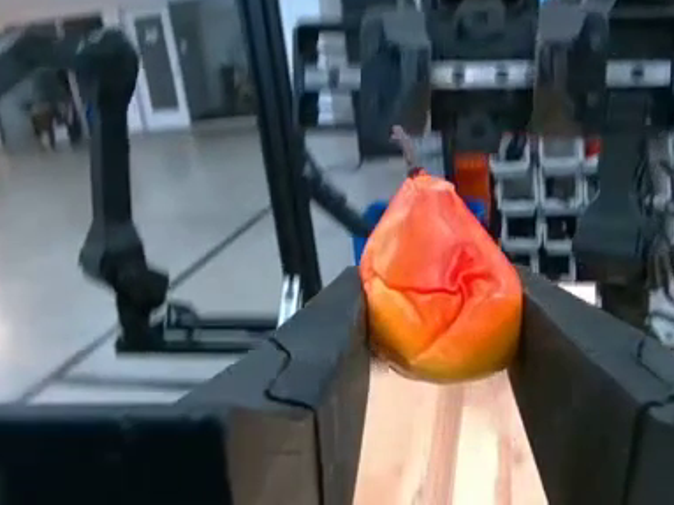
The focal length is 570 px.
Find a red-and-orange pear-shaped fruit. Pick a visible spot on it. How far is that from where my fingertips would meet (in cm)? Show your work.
Where the fingertips would meet: at (433, 290), depth ≈ 10.9 cm
Red-and-orange pear-shaped fruit: at (440, 294), depth ≈ 9.2 cm
Forward = object depth - fingertip depth = 9.2 - 10.9 = -1.7 cm
Right of the fingertips ≈ 0.0 cm
Down from the fingertips ≈ -0.2 cm
Straight-line distance = sqrt(forward^2 + right^2 + down^2) = sqrt((-1.7)^2 + 0.0^2 + (-0.2)^2) = 1.7 cm
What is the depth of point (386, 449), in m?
0.539
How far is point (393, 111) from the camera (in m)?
0.258
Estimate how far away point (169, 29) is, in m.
5.358
